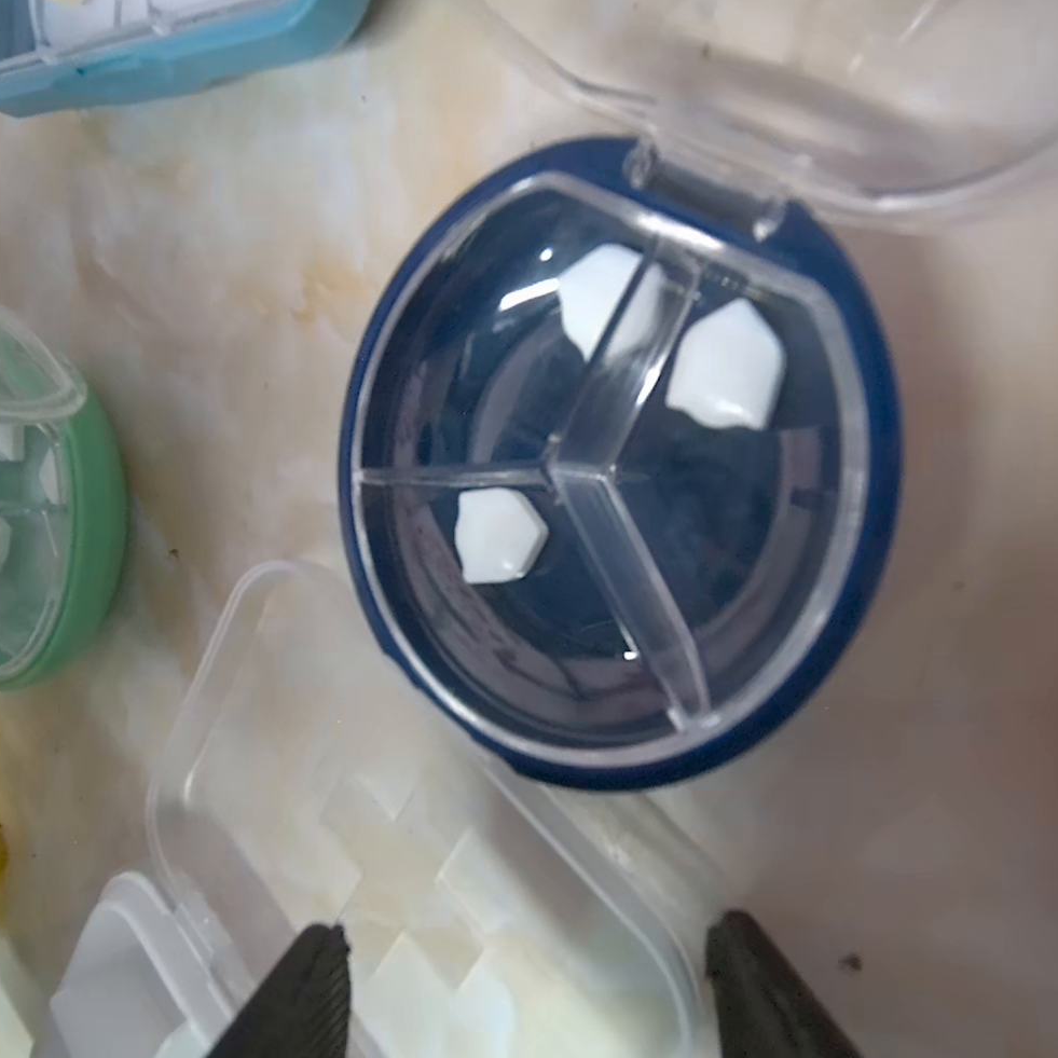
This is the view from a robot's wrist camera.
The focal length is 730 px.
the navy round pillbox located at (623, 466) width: 7 cm
